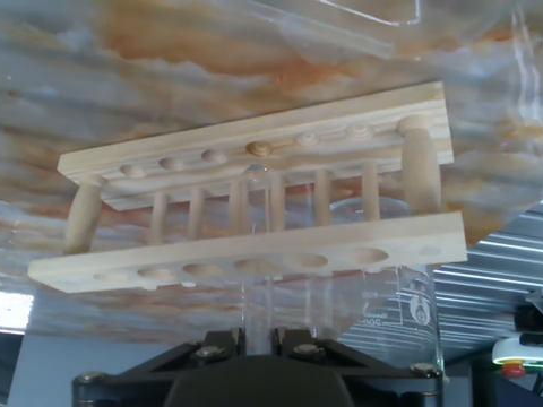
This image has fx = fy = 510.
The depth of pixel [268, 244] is 226 mm.
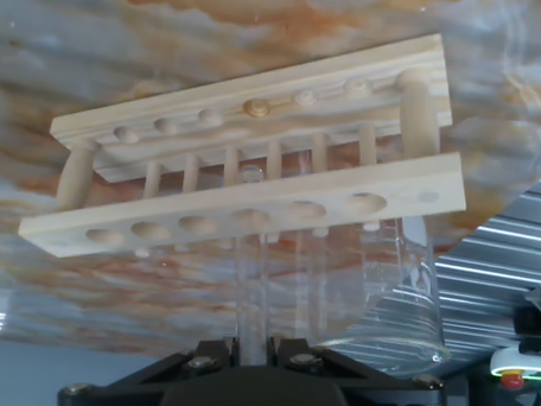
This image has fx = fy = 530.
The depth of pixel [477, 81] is 298 mm.
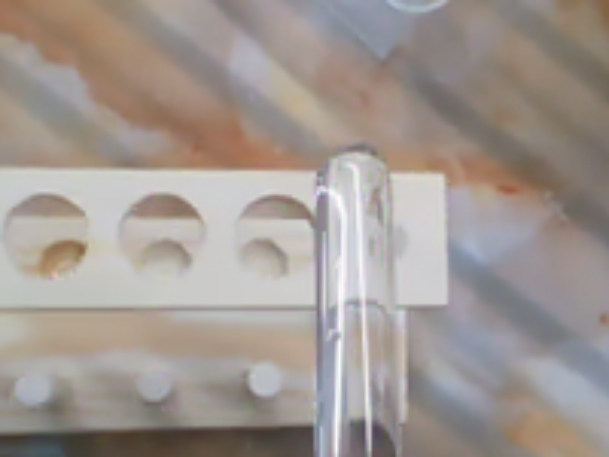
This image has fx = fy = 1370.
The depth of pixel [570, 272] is 444 mm.
